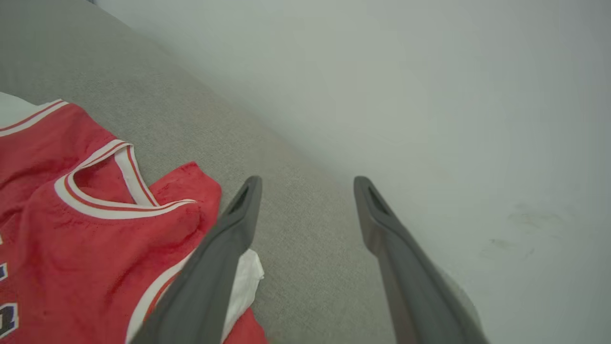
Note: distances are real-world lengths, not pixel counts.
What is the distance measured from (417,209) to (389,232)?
0.536 meters

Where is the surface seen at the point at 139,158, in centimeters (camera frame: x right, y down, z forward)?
(-20.9, -1.4, 28.9)

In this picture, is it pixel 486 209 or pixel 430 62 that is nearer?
pixel 430 62

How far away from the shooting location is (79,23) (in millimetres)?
422

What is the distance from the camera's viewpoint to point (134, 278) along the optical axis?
190 mm

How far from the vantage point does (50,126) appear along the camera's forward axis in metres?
0.241

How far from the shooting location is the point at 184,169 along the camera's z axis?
0.299m

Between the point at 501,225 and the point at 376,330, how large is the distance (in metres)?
0.386

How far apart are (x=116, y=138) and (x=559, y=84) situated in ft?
2.086

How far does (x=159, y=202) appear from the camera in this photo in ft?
0.857

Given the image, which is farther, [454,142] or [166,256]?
[454,142]

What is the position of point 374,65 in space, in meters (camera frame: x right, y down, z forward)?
(0.134, -0.199, 0.447)

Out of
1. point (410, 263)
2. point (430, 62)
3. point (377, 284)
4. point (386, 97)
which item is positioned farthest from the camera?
point (386, 97)

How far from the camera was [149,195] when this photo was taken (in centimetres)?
26.2

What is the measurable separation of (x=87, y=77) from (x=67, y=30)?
6.18 inches

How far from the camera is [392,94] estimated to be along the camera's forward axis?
45.7 cm

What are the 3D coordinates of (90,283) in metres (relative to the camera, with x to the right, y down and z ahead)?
(-0.170, 0.091, 0.176)

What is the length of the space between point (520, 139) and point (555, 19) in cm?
18.4

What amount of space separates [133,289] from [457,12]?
53.9 centimetres

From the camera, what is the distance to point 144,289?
18.6 centimetres

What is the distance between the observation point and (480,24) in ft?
1.142

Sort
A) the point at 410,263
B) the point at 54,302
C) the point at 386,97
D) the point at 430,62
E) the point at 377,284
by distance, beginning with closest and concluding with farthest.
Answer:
the point at 410,263 < the point at 54,302 < the point at 377,284 < the point at 430,62 < the point at 386,97

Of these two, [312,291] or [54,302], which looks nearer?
[54,302]
